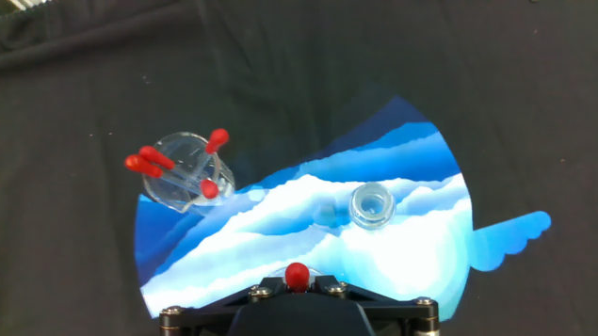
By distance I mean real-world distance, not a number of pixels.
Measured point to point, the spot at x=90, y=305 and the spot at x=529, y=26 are 23.0 inches apart.
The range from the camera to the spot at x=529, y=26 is 19.6 inches.
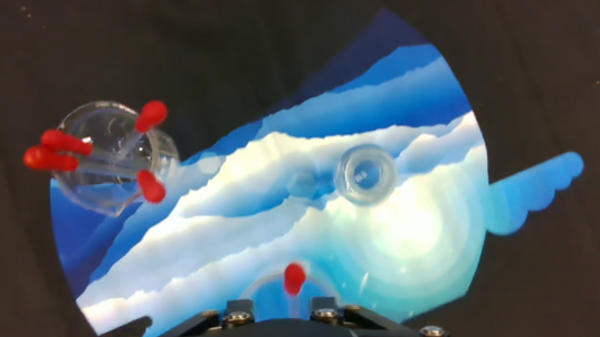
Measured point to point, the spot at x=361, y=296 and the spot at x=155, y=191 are 8.0 inches apart.
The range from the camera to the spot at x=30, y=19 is 16.9 inches.
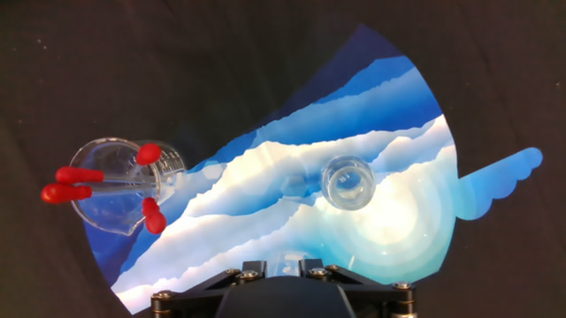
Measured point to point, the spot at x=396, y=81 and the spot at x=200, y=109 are 7.4 inches apart.
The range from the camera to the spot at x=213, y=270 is 15.6 inches.
